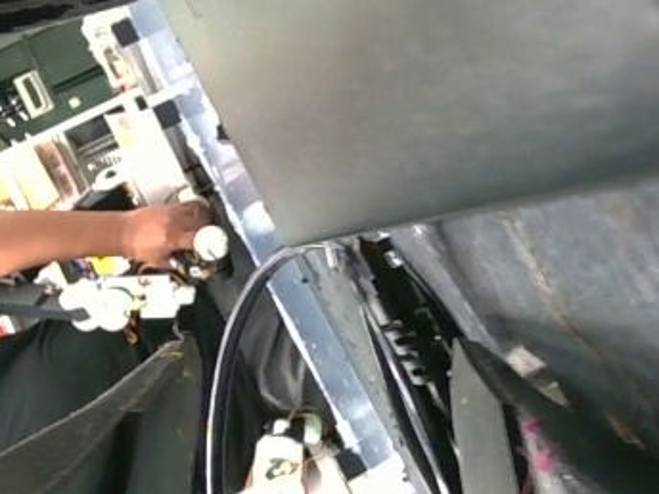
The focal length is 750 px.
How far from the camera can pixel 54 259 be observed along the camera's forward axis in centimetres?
98.1

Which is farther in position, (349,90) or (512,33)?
(349,90)

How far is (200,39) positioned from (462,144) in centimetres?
8.7

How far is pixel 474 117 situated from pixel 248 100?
0.074 m

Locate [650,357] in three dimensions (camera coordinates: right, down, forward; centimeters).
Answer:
(3.8, 1.3, 8.9)

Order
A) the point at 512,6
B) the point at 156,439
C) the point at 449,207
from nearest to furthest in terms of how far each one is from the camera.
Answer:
the point at 512,6, the point at 449,207, the point at 156,439

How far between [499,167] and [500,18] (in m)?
0.015

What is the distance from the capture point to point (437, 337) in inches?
6.34

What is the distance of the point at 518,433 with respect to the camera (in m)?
0.098

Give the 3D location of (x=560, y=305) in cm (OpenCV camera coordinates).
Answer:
(3.3, 0.8, 10.7)

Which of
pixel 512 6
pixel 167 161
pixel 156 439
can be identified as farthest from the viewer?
pixel 167 161

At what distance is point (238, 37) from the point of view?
0.388 ft

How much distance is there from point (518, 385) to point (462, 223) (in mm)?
31

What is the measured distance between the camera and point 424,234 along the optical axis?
0.157m

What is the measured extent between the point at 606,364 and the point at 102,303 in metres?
0.919

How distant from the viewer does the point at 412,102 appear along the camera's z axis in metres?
0.074

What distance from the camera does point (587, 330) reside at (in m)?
0.103

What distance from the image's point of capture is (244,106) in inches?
5.41

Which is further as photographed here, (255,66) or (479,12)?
(255,66)

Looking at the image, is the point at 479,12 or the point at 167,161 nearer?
the point at 479,12

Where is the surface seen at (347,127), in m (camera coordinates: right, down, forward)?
(0.002, -0.015, 0.095)

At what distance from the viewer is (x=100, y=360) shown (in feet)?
3.126

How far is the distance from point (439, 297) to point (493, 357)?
0.038m
